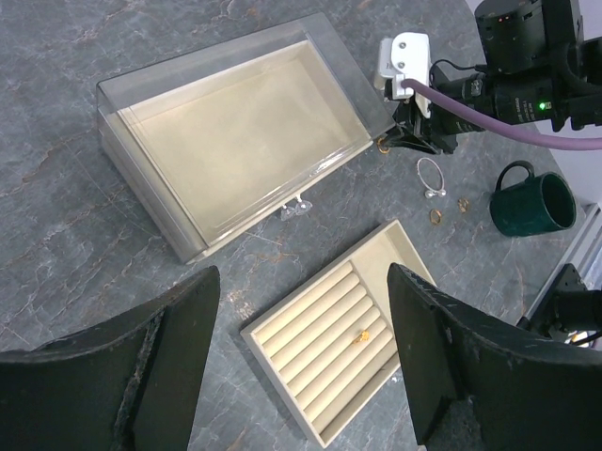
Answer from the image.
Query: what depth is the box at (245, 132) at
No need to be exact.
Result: 36 centimeters
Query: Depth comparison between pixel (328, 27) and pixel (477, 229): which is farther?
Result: Pixel (477, 229)
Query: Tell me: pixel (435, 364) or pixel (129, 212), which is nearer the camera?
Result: Pixel (435, 364)
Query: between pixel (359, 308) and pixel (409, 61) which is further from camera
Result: Pixel (359, 308)
